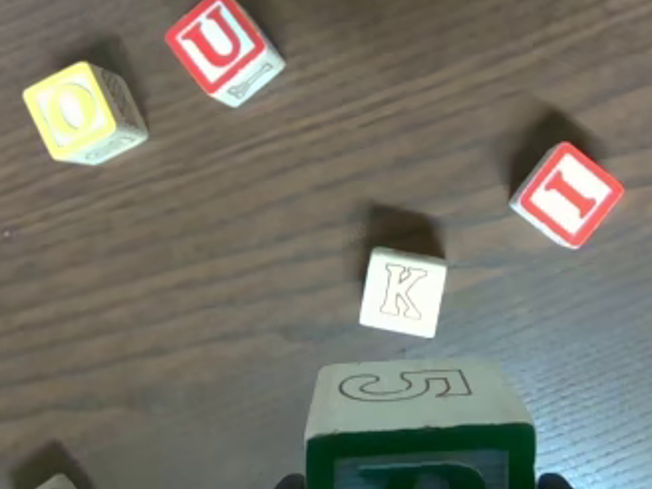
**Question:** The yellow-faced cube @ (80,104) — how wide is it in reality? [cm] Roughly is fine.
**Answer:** About 4 centimetres, judging by the image.

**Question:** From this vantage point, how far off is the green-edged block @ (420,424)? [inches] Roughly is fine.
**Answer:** Roughly 3 inches.

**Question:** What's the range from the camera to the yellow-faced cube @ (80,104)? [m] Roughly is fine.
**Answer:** Somewhere near 0.25 metres.

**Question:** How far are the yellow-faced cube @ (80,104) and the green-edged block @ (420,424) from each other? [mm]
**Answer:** About 227 millimetres.

